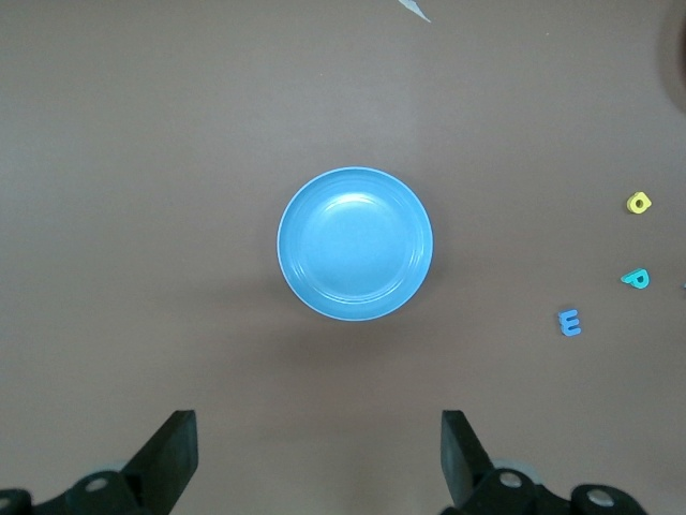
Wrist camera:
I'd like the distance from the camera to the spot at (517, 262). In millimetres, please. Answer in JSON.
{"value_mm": 560}
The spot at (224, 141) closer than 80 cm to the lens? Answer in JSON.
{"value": true}
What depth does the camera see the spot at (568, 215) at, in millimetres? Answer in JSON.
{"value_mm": 551}
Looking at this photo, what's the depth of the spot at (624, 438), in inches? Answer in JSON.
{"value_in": 23.8}
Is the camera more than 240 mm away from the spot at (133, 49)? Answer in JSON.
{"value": true}
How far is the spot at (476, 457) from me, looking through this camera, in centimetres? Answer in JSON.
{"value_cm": 11.5}
